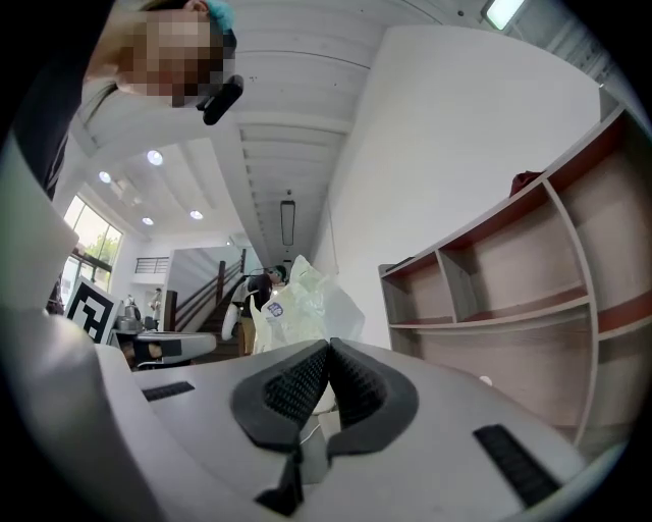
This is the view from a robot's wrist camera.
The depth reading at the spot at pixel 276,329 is 0.140 metres.
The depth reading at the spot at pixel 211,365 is 0.052 metres.
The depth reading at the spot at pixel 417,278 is 0.211 metres.
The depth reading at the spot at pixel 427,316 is 0.187 metres.
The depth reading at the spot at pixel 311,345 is 0.095 metres.
